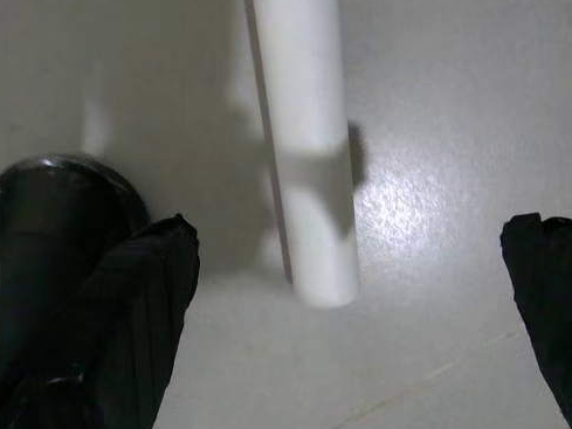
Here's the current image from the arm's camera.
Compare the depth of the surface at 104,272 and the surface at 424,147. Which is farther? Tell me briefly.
That would be the surface at 424,147.
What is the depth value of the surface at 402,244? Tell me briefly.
Close to 43.7 cm.
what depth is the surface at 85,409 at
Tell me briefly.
6.4 cm from the camera.
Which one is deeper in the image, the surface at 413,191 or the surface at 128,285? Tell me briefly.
The surface at 413,191.
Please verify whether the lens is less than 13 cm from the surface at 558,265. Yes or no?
yes
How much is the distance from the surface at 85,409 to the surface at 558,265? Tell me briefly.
Straight line: 7.7 cm.
